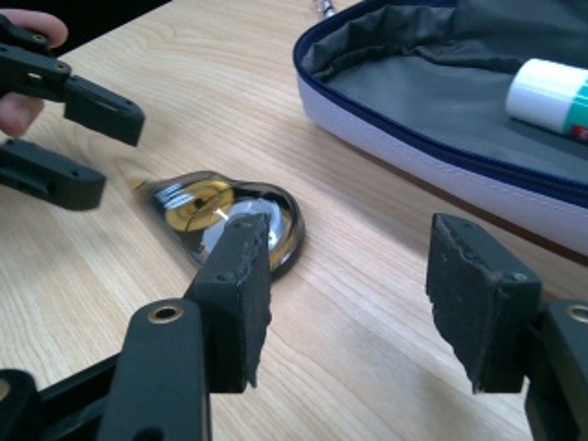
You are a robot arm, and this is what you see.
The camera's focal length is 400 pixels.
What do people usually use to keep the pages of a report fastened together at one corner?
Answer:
A staple
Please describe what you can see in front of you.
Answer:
A teardrop-shaped, see-through dark item with a gold wheel inside lies on a light wood-grain surface between black gripper jaws, near an open pouch holding a white and green tube, with another black gripper and some fingertips at the left.
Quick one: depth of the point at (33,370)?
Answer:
about 6.2 inches
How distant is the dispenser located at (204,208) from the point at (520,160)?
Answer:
about 5.1 inches
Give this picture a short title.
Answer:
Gripper over a wooden desk
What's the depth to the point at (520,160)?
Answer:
about 6.0 inches
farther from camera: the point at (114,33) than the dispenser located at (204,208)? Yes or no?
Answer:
yes
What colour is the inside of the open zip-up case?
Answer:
The inside of the case is dark grey.
